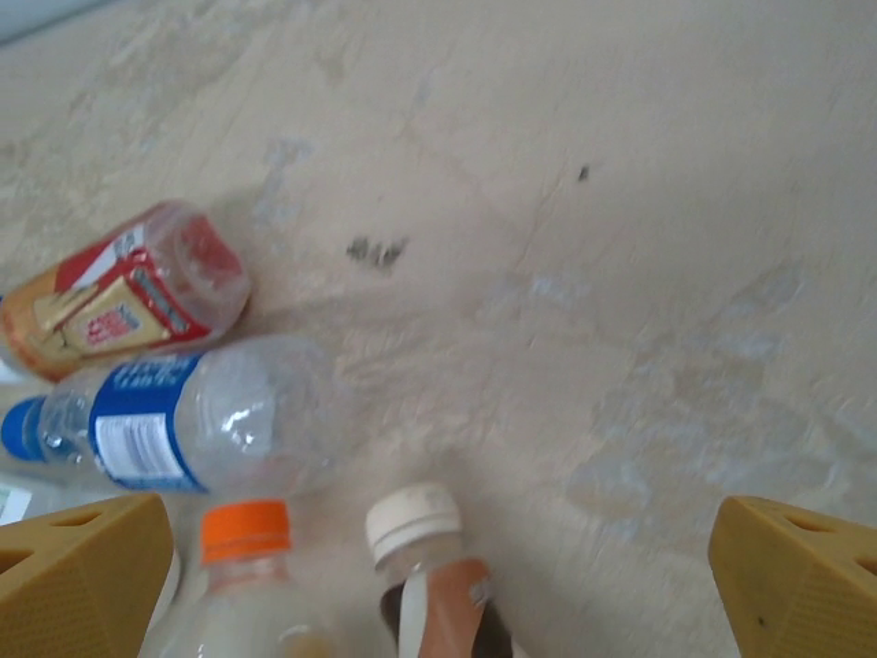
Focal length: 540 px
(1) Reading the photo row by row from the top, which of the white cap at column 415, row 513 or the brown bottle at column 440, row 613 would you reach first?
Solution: The white cap
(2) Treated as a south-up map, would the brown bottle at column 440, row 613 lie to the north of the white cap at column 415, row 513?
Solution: Yes
